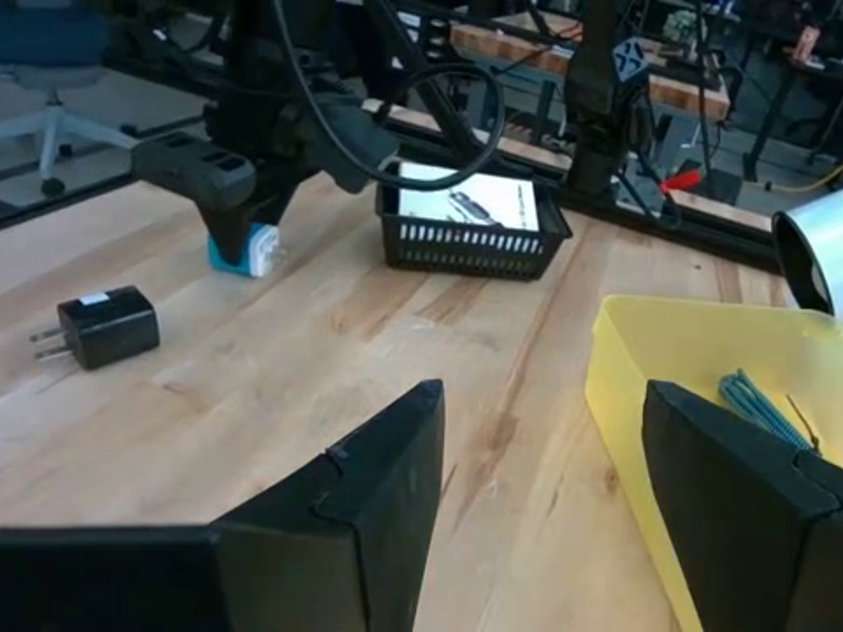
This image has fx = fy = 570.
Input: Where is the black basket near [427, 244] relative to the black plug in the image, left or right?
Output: right
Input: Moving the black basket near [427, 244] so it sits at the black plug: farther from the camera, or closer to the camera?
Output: closer
